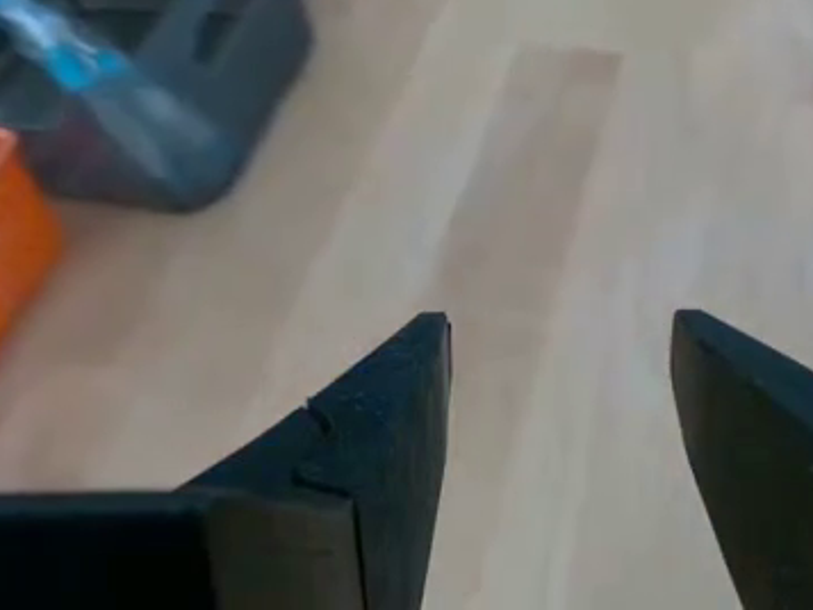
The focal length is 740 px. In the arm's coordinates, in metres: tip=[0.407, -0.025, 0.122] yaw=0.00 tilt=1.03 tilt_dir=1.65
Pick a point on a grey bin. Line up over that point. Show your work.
Grey bin: at (92, 19)
Where the gripper would land: (587, 553)
Error right in the picture ≈ -0.251 m
Error up in the picture ≈ 0.286 m
Picture right, in the arm's axes = (cos(yaw), sin(yaw)) = (cos(0.00), sin(0.00)) = (1.000, 0.000)
Picture up, in the arm's axes = (-sin(yaw), cos(yaw)) = (0.000, 1.000)
Move = error right × picture right + error up × picture up = -0.251 × (1.000, 0.000) + 0.286 × (0.000, 1.000) = (-0.251, 0.286) m
Goal = tip + move = (0.407, -0.025) + (-0.251, 0.286) = (0.156, 0.261) m
Distance to move = √((-0.251)² + 0.286²) = 0.381 m
Lined up before moving (within 0.02 m)? 0.381 ≥ 0.02, so no
